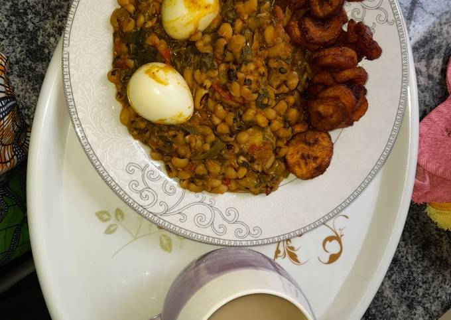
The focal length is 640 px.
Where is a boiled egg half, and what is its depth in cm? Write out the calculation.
Location: (160, 94)
Edge pixels: (132, 74), (190, 117)
Span in the image = √((190 − 132)² + (117 − 74)²) = 72 px
Actual span ≈ 5.3 cm
Depth = focal length × actual span / span in the image = 640 × 5.3 / 72 = 47.1 cm
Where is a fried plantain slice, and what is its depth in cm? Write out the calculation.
Location: (309, 154)
Edge pixels: (294, 174), (325, 132)
Span in the image = √((325 − 294)² + (174 − 132)²) = 52 px
Actual span ≈ 4.1 cm
Depth = focal length × actual span / span in the image = 640 × 4.1 / 52 = 50.5 cm
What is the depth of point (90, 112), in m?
0.481
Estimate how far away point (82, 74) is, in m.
0.477
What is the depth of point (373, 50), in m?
0.487
